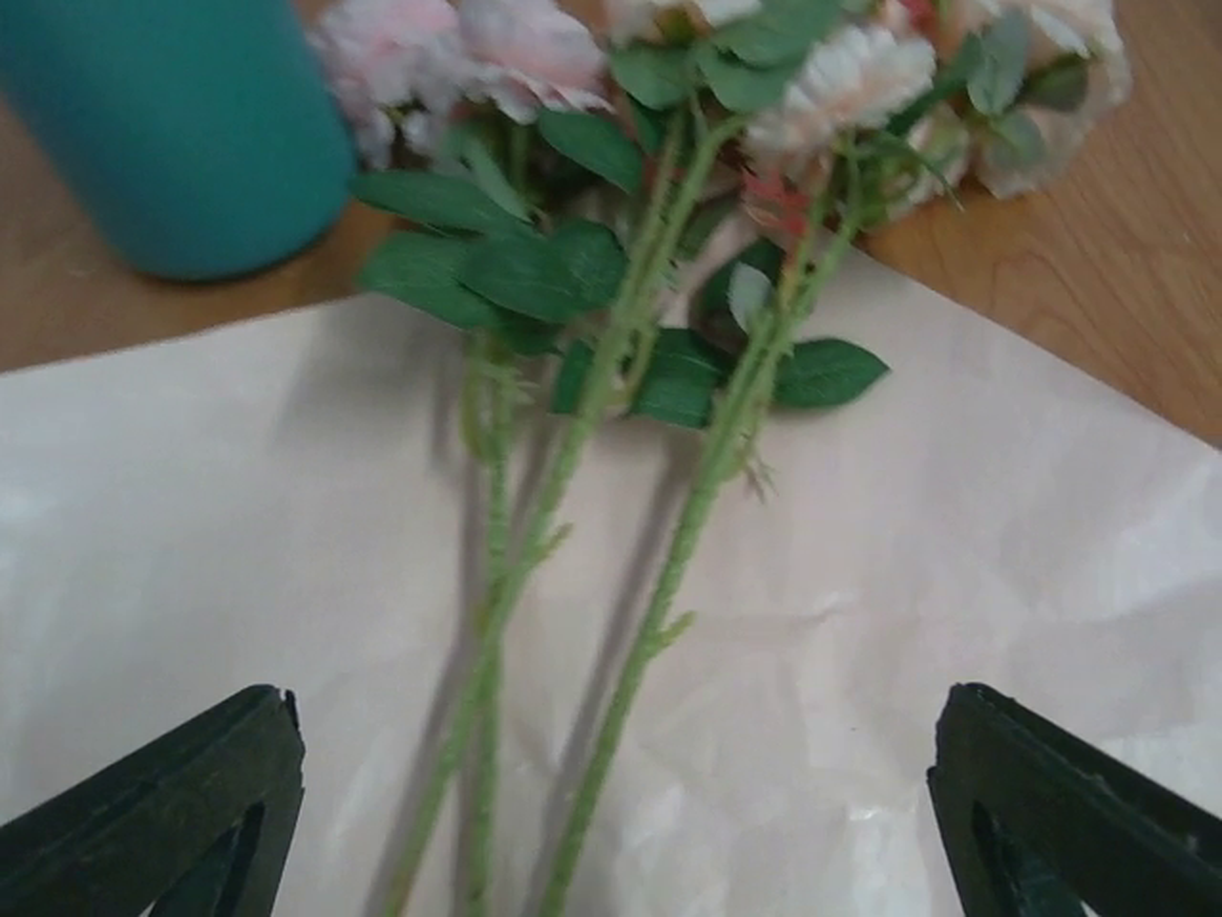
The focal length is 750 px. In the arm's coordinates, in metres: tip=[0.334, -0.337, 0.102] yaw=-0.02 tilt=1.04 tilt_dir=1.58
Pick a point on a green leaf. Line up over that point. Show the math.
Green leaf: pixel (829, 371)
Where the gripper would land: (636, 836)
Gap right in the picture ≈ 0.061 m
Gap up in the picture ≈ 0.126 m
Picture right, in the arm's axes = (cos(yaw), sin(yaw)) = (cos(-0.02), sin(-0.02)) = (1.000, -0.020)
Picture up, in the arm's axes = (-sin(yaw), cos(yaw)) = (0.020, 1.000)
Move = gap right * picture right + gap up * picture up = 0.061 * (1.000, -0.020) + 0.126 * (0.020, 1.000) = (0.064, 0.125) m
Target = tip + move = (0.334, -0.337) + (0.064, 0.125) = (0.398, -0.212) m
Length of the move = sqrt(0.064^2 + 0.125^2) = 0.140 m
Lined up already (within 0.02 m)? 0.140 >= 0.02, so no
